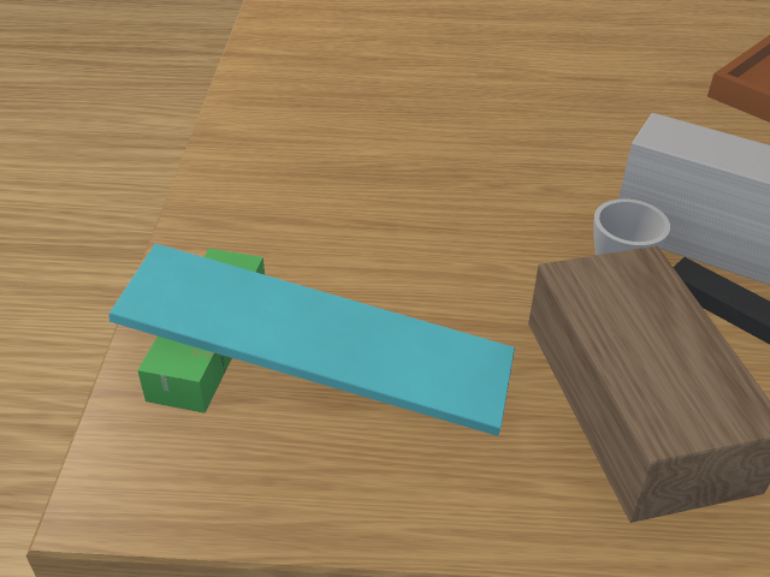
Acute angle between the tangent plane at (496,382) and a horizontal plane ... 9°
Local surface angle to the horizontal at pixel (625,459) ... 90°
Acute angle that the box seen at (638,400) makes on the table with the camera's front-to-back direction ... 14°
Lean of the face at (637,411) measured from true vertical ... 90°
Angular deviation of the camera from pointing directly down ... 47°
